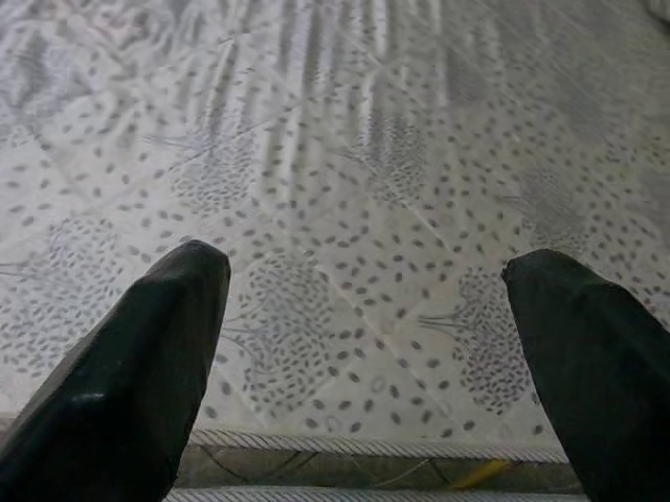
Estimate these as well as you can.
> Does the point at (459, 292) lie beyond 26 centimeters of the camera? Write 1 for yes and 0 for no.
1
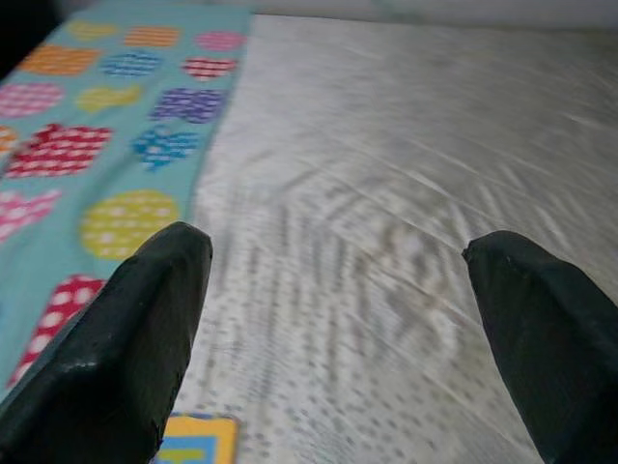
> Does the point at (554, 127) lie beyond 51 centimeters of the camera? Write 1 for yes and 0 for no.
1
